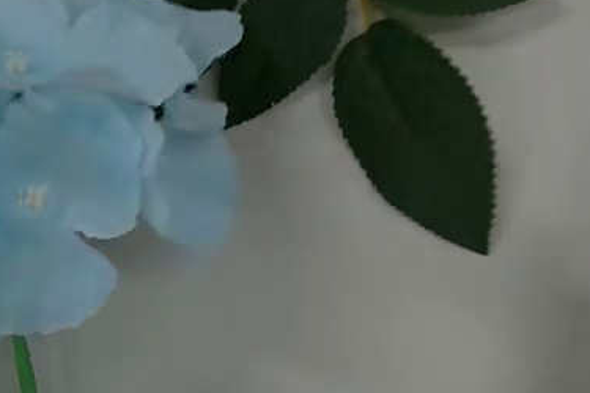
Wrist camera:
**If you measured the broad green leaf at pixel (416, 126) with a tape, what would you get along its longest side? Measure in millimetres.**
76 millimetres.

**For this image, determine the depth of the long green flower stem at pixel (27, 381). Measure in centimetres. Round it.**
20 centimetres from the camera.

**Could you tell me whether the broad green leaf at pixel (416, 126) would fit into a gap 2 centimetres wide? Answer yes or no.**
no

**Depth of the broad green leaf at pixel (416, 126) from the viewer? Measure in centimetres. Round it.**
Maybe 19 centimetres.

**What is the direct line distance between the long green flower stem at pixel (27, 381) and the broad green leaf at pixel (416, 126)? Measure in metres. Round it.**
~0.15 metres

